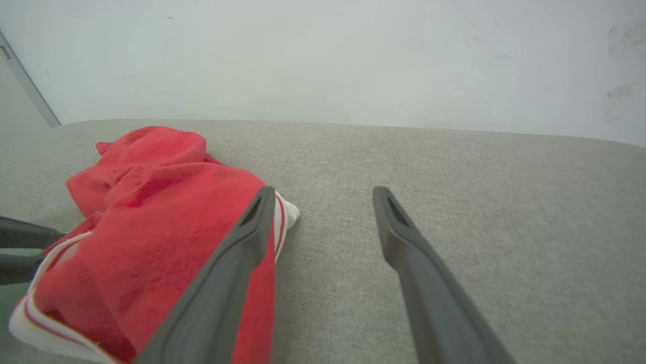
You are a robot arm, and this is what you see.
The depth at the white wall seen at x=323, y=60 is 481mm.
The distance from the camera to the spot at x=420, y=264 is 72mm.
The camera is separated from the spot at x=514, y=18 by 375mm.
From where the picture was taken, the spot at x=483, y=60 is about 418mm away.
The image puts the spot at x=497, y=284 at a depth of 150mm.
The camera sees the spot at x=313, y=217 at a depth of 203mm.
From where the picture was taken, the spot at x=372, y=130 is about 355mm away.
